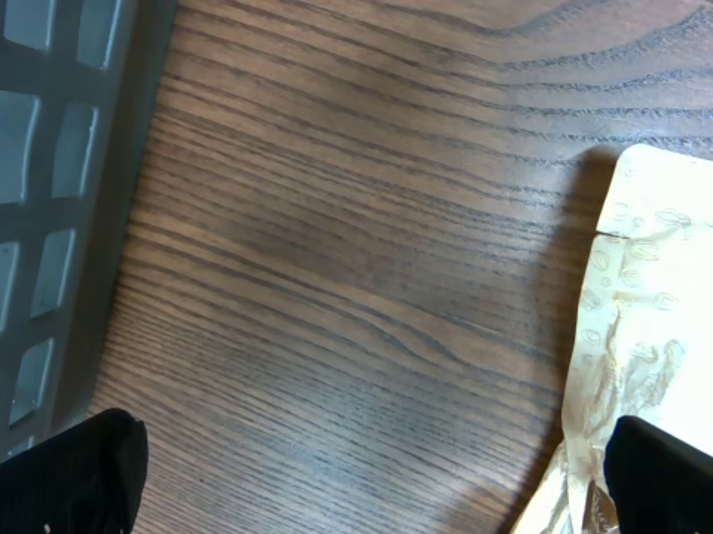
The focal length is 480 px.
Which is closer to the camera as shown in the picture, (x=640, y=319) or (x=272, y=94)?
(x=640, y=319)

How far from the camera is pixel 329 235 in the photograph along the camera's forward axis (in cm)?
17.8

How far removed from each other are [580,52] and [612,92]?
1.7cm

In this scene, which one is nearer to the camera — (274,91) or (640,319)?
(640,319)

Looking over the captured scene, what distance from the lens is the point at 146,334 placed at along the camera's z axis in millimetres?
200

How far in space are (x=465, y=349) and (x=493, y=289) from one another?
2.4 centimetres

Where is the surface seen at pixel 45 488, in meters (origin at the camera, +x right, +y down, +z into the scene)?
(-0.046, 0.033, 0.071)

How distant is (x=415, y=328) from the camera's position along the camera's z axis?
17.8cm

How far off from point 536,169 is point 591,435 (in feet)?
0.279

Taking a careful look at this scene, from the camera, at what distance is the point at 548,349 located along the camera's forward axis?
169mm

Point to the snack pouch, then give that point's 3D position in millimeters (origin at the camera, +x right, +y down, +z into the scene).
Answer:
(678, 297), at (84, 8, 123)

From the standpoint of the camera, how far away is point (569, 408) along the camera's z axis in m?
0.143

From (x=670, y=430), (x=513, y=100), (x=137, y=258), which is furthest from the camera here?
(x=137, y=258)

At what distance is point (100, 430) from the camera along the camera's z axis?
85mm

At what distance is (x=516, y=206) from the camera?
0.537ft

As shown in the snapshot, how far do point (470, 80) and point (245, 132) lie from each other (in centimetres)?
8.1

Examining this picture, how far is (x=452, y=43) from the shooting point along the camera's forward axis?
6.26 inches

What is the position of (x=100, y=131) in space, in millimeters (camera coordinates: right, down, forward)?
(-74, -40, 142)
